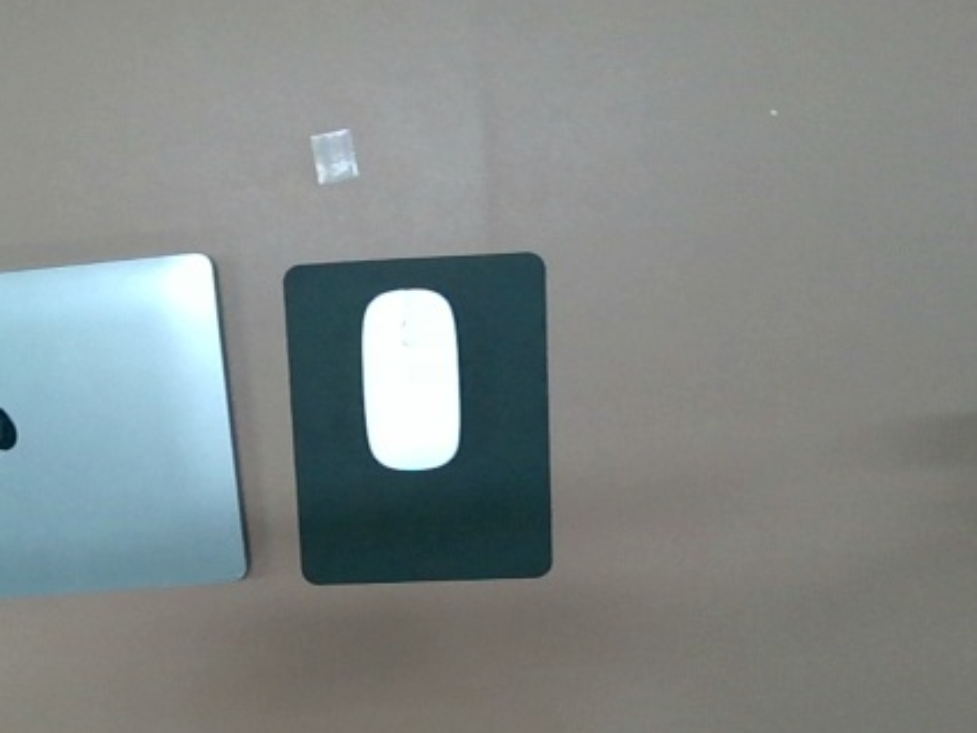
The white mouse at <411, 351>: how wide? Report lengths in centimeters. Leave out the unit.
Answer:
6.0
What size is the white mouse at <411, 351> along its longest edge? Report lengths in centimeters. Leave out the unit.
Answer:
11.4
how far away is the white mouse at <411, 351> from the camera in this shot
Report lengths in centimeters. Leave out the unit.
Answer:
56.3
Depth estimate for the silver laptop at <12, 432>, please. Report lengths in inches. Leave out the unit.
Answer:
22.6
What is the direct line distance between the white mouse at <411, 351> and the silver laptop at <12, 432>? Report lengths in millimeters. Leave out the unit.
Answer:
261
